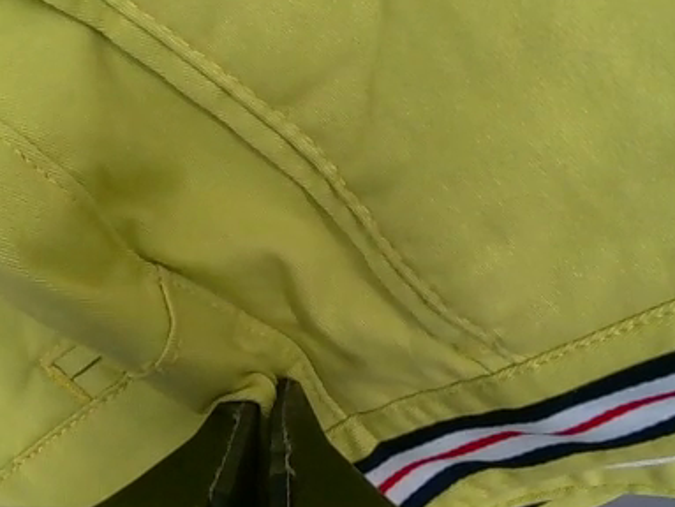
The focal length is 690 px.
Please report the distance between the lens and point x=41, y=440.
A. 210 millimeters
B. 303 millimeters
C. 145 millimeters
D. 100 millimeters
C.
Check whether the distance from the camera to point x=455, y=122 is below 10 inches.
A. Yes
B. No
A.
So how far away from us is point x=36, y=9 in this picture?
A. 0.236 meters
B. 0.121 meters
B.
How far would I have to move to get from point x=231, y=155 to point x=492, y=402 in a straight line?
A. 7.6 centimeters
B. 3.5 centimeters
A.
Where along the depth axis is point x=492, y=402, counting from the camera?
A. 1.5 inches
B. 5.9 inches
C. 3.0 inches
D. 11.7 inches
B.
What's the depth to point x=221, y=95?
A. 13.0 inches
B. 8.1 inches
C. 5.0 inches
C.
